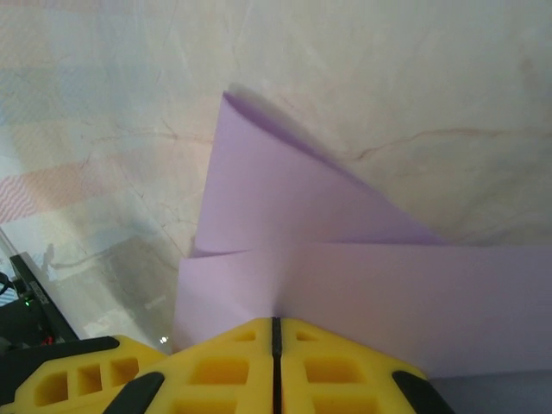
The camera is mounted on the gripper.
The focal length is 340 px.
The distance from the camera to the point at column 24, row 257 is 41 centimetres.
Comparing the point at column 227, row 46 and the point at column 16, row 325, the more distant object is the point at column 16, row 325.
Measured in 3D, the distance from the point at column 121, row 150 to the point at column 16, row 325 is 35 centimetres.
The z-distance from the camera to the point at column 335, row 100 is 6 centimetres.
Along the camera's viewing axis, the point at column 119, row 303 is 20 centimetres out.
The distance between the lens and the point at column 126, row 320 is 20 centimetres.
